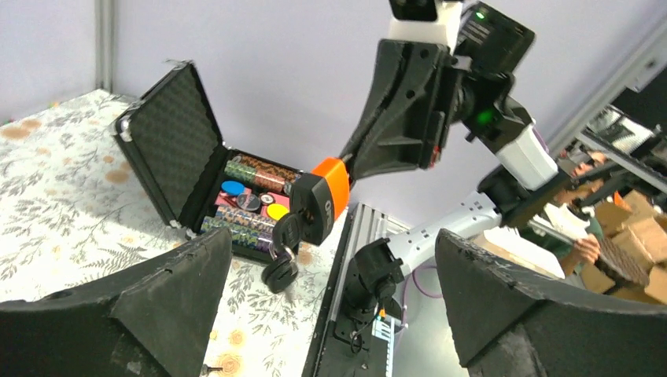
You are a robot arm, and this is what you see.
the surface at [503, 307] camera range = 3.4 in.
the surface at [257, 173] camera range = 30.8 in.
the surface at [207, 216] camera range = 24.6 in.
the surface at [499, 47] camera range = 12.2 in.
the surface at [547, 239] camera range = 52.2 in.
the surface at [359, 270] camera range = 23.4 in.
